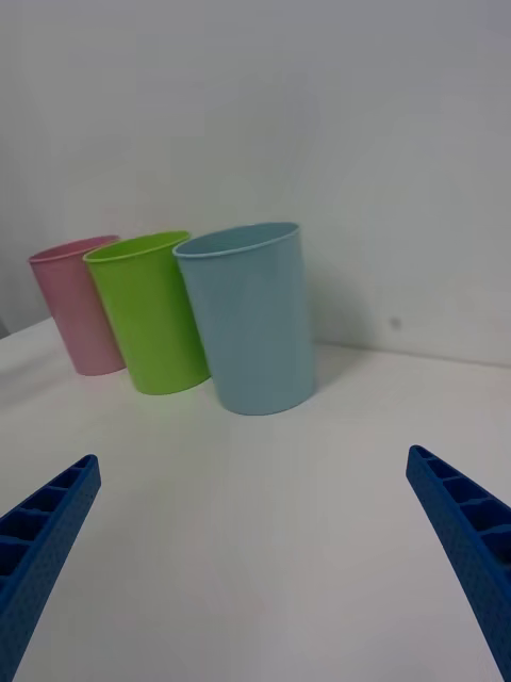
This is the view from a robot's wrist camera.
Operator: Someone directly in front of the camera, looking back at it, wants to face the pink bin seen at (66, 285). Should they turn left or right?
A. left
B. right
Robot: B
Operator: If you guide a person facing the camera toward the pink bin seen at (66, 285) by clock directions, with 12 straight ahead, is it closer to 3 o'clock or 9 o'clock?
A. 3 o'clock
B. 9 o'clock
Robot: A
